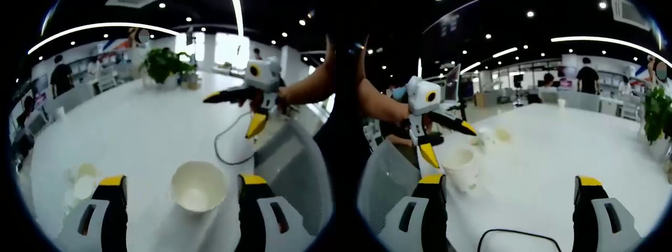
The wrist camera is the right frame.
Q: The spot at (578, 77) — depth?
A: 193.9 cm.
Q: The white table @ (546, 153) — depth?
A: 36.2 cm.
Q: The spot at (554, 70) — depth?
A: 504.7 cm.
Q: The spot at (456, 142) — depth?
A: 48.1 cm.
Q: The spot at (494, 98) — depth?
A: 576.8 cm.
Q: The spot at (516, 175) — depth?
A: 27.7 cm.
